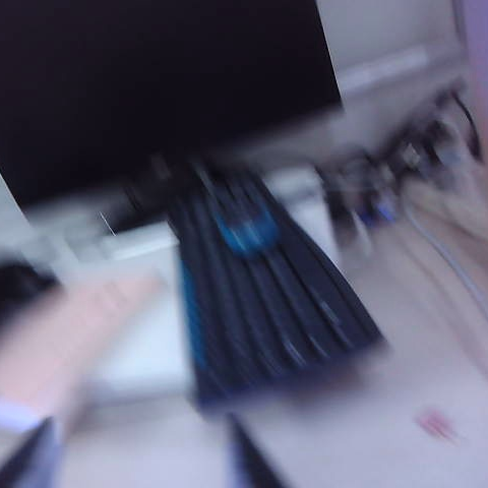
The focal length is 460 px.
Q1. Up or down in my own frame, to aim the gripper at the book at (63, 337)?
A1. down

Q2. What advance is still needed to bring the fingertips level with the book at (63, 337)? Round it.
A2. roughly 31 centimeters

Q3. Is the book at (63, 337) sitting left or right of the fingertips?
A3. left

